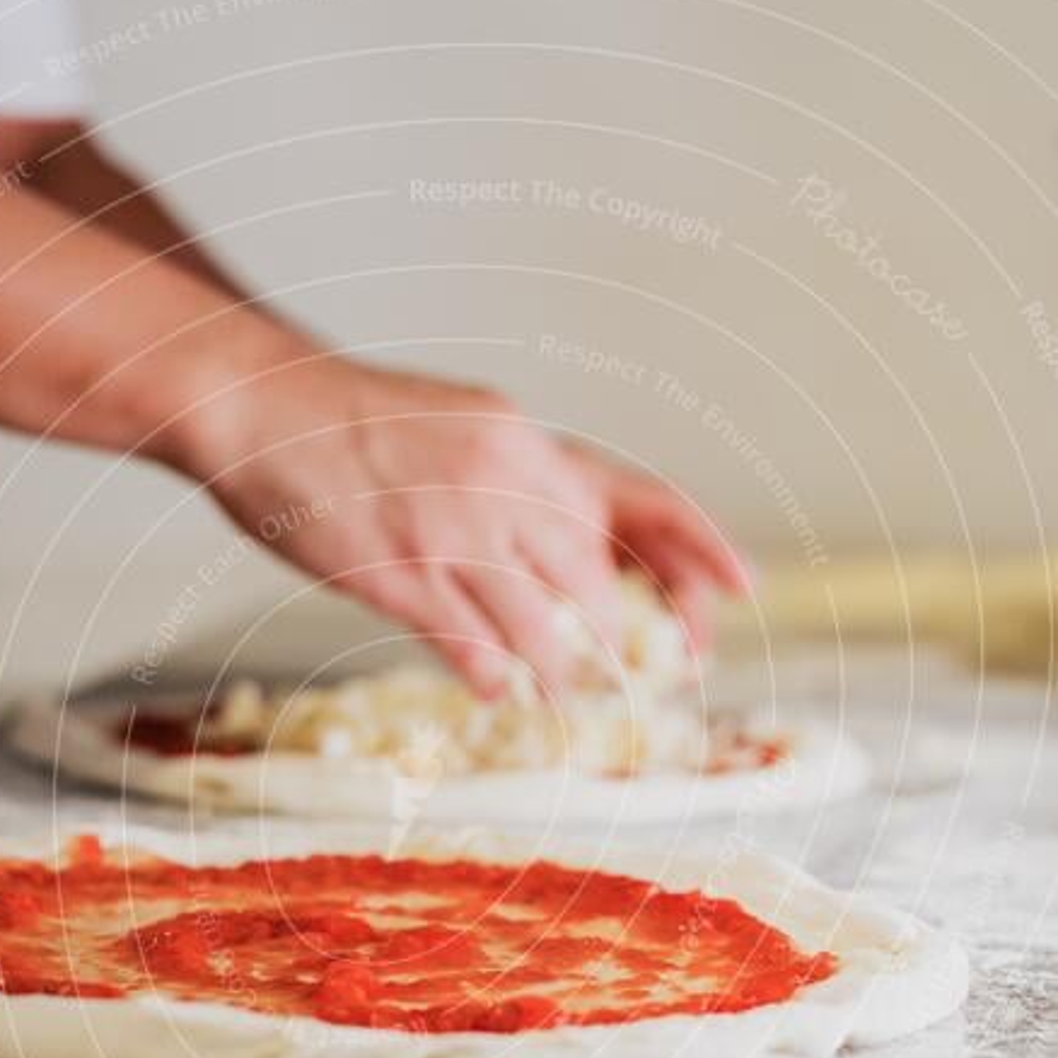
farther from camera: the pizza dough at 462,747 or the surface at 807,634? The surface at 807,634
The raw pizza base at 433,803 is how far from the camera in meters? 1.03 m
What's the range from the camera to the red tomato sauce at 356,938 in meters? 0.89 m
the camera and the surface at 677,266 more than 2.1 m apart? Answer yes or no. No
depth from camera for the surface at 730,286
(Unit: meters) 1.28 m
